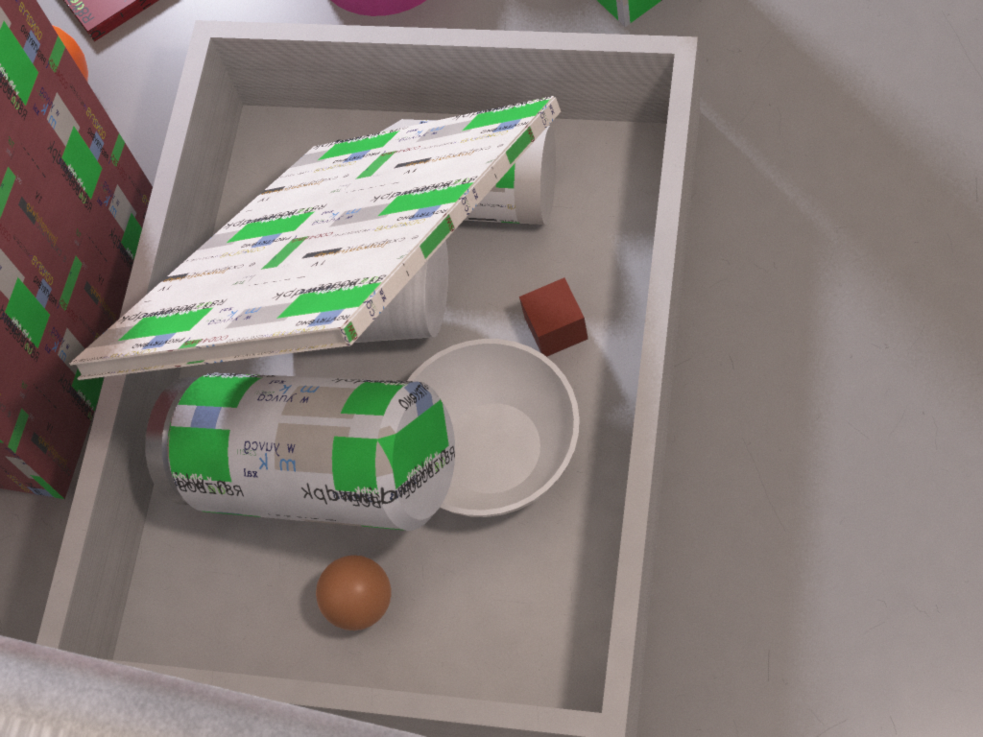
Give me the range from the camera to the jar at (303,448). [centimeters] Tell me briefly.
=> It's about 80.9 centimeters away.
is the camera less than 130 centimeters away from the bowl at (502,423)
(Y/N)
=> Y
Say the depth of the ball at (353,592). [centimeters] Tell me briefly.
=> About 84.3 centimeters.
